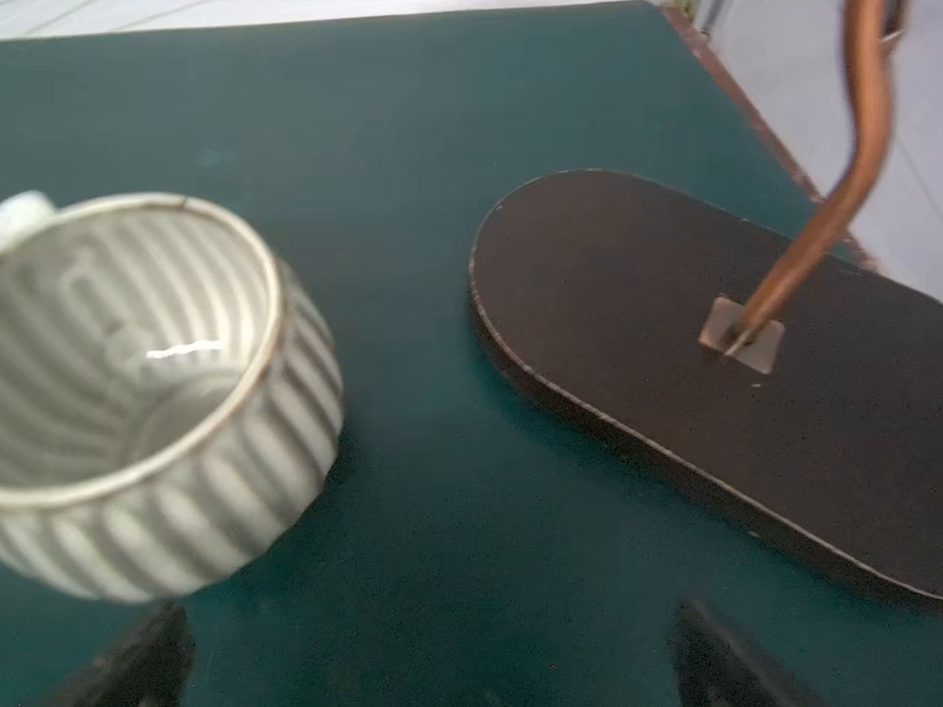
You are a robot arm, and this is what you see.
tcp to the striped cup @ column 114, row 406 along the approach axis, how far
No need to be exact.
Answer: I'd say 8 cm.
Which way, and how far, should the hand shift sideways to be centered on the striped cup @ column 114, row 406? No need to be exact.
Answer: For the striped cup @ column 114, row 406: 10 cm to the left.
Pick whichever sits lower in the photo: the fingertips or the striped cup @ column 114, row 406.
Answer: In the photo, the fingertips appear lower than the striped cup @ column 114, row 406.
